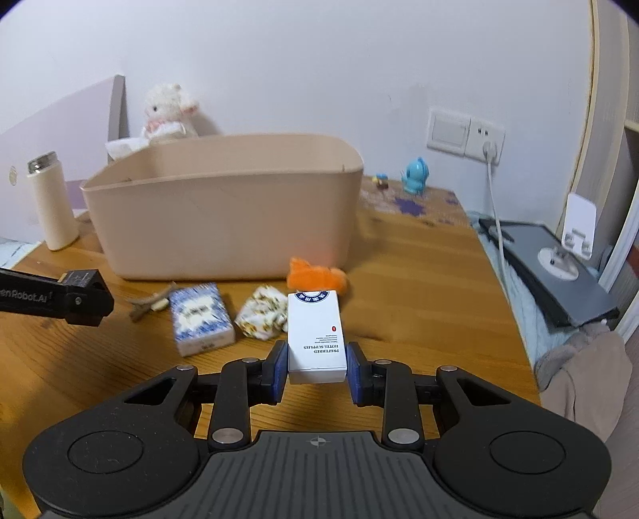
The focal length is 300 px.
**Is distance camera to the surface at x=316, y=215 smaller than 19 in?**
yes

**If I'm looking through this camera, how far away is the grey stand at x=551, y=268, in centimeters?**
It's 41.6 cm away.

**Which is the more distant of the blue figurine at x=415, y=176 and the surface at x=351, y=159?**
The blue figurine at x=415, y=176 is the farther one.

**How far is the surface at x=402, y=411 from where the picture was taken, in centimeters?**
Around 6.7 cm.

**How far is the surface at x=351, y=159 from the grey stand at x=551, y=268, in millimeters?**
Close to 409 mm.

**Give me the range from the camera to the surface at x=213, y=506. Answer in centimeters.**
Roughly 3.6 cm from the viewpoint.

